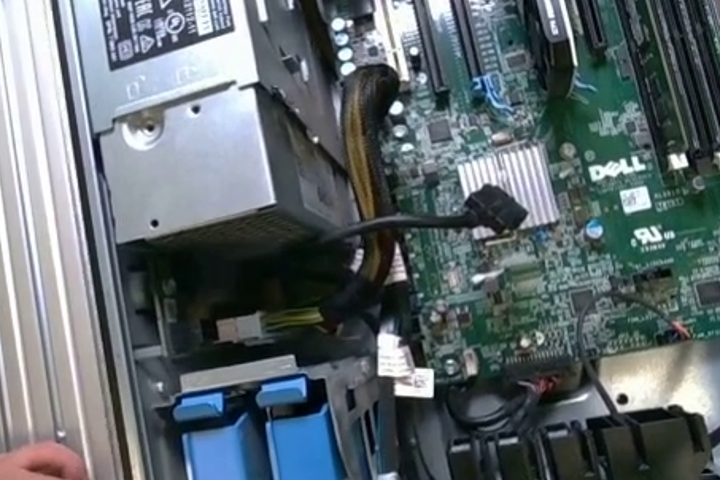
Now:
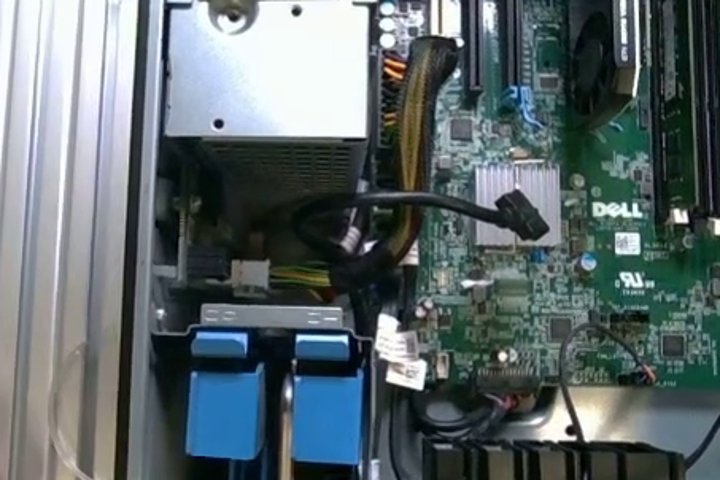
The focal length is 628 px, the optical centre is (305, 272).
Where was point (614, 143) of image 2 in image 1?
[597, 102]
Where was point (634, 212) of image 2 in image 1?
[636, 165]
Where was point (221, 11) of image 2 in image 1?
[139, 126]
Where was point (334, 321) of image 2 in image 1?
[290, 368]
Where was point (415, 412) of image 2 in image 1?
[452, 412]
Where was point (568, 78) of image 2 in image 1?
[531, 53]
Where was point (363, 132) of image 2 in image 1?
[272, 199]
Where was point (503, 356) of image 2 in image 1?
[525, 342]
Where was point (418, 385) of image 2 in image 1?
[428, 392]
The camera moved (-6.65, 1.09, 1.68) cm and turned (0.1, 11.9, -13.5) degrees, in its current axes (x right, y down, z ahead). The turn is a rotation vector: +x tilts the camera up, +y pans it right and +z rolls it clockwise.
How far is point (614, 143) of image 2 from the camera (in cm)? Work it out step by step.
In image 1: (597, 102)
Lens distortion: small
With the camera's turn undone = (597, 102) rotated by (-0.1, -11.9, 13.5) degrees = (480, 169)
Disparity in x = 480 - 614 = -134 px
Pixels from centre = 480 - 305 = 175 px
Depth = (focal length * move right - pixels from centre * move ahead) / disparity = (628 * (-6.65) - 175 * 1.68) / (-134) = (-4176.2 - 294) / (-134) = -4470.2 / (-134) = 33.4 cm
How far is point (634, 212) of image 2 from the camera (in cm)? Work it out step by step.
In image 1: (636, 165)
Lens distortion: small
With the camera's turn undone = (636, 165) rotated by (-0.1, -11.9, 13.5) degrees = (499, 234)
Disparity in x = 499 - 634 = -135 px
Pixels from centre = 499 - 305 = 194 px
Depth = (focal length * move right - pixels from centre * move ahead) / disparity = (628 * (-6.65) - 194 * 1.68) / (-135) = (-4176.2 - 325.92) / (-135) = -4502.12 / (-135) = 33.3 cm
